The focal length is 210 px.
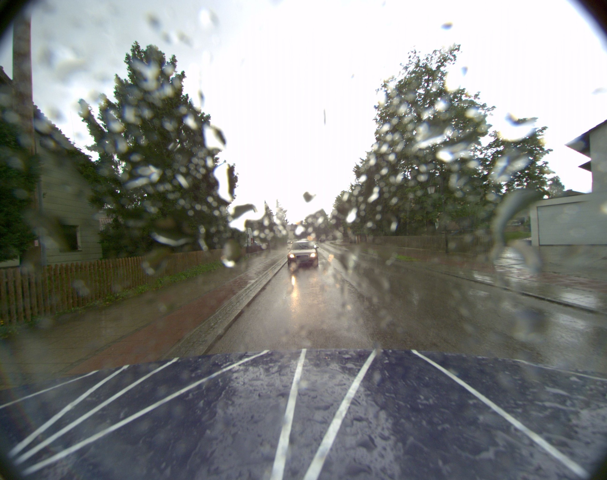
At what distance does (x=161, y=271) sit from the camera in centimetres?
744

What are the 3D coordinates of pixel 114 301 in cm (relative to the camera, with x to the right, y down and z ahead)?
(-489, 153, 549)

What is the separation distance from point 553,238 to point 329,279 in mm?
13243

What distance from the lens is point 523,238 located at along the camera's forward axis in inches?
582

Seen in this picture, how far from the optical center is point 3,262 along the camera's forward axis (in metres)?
3.74

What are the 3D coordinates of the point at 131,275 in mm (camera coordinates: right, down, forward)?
(-4989, 949, 6139)

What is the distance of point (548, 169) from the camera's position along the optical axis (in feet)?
50.3

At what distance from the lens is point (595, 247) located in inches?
413

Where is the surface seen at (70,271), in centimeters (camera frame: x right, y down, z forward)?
(-500, 63, 454)

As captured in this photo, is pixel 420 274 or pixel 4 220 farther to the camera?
pixel 420 274

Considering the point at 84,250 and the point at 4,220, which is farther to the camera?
the point at 84,250

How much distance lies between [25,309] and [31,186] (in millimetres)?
2260

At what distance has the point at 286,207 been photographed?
5351 cm

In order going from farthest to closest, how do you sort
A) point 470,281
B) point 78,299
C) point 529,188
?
1. point 529,188
2. point 470,281
3. point 78,299

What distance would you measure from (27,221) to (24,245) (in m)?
0.54

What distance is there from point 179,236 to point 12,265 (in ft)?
24.0

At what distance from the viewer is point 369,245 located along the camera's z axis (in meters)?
27.8

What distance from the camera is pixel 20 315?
3.81 metres

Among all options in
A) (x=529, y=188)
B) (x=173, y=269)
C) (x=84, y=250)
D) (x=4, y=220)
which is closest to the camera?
(x=4, y=220)

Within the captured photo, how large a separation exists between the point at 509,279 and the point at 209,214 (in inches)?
458

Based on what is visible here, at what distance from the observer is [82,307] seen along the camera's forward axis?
4.81m

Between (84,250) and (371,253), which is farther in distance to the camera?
(371,253)

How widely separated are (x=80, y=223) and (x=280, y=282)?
960 cm
